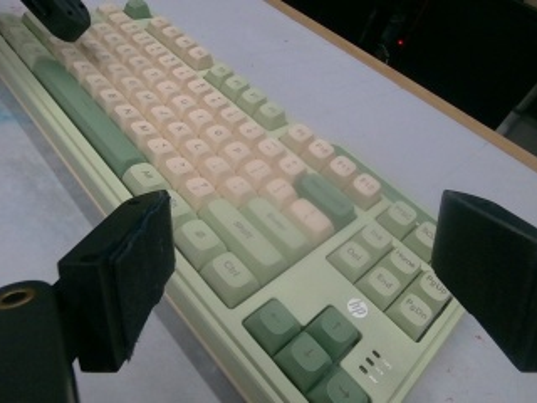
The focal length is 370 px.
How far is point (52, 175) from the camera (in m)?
0.211
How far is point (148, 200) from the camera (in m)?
0.091
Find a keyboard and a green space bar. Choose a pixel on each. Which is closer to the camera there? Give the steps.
Keyboard: at (307, 296), depth ≈ 17.0 cm
Green space bar: at (113, 146), depth ≈ 20.0 cm
Compare the depths: 17.0 < 20.0
Closer: keyboard
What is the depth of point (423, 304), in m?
0.174
